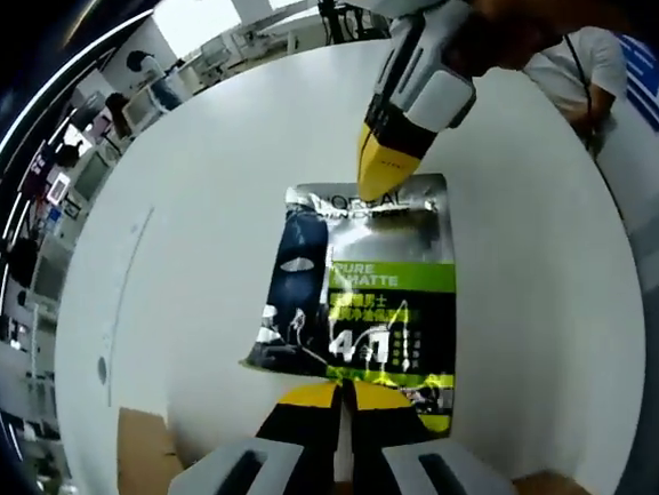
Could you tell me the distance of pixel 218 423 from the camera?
132mm

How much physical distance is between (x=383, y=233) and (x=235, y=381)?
5.80 inches

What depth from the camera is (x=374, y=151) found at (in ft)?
0.407

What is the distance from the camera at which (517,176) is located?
6.09 inches

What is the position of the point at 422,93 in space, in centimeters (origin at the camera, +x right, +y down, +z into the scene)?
(3.8, -6.7, 8.3)

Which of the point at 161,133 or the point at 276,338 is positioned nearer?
the point at 276,338

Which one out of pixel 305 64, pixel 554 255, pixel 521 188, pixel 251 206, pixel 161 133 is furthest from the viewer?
pixel 161 133

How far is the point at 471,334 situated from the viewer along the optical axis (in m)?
0.118

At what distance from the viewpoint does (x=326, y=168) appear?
208 millimetres

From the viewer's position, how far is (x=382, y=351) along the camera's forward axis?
0.416 feet

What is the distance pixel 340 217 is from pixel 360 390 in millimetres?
119

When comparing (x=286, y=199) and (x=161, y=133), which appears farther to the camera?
(x=161, y=133)

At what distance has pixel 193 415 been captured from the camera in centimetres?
13.9

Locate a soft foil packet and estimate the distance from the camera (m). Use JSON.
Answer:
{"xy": [362, 285], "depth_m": 0.148}

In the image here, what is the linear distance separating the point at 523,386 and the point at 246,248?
225mm

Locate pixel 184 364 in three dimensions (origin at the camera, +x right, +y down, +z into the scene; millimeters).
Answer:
(-126, 95, 162)

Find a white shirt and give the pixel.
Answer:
(608, 72)

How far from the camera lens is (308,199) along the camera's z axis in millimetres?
195

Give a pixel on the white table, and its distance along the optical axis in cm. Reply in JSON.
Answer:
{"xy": [195, 199], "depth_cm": 25.2}

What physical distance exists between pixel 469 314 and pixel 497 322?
19 mm
